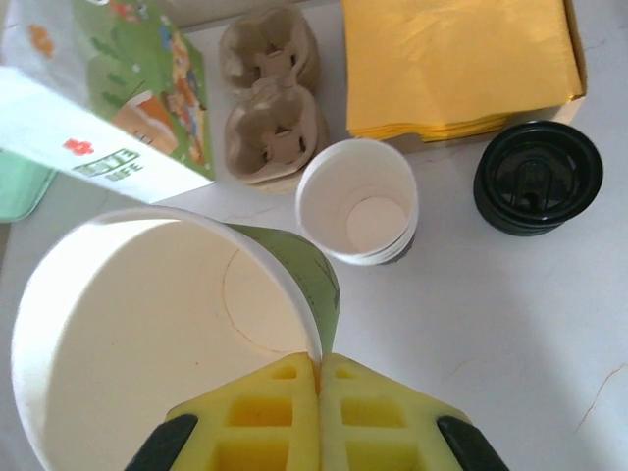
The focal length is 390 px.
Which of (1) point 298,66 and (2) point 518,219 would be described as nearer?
(2) point 518,219

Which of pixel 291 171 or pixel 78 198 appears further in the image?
pixel 78 198

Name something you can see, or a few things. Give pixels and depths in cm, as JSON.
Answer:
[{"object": "pulp carrier", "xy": [270, 98], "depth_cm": 42.0}]

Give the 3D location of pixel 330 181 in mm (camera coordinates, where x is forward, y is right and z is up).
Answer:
(306, 14, 43)

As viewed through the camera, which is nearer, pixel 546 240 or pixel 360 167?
pixel 360 167

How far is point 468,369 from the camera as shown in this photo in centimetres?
37.0

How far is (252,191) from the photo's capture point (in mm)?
490

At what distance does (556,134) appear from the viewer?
31.7 cm

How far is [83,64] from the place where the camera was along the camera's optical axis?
0.343 meters

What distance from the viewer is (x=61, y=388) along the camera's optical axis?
113mm

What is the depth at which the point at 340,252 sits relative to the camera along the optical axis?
27.3cm

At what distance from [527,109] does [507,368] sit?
0.240 m

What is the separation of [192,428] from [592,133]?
0.449 m

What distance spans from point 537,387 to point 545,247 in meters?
0.129

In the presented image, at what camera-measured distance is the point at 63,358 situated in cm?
11.5

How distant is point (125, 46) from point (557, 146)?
0.432 meters

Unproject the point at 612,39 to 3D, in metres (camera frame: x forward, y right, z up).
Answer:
(0.385, 0.303, 0.197)

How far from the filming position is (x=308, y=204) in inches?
11.64
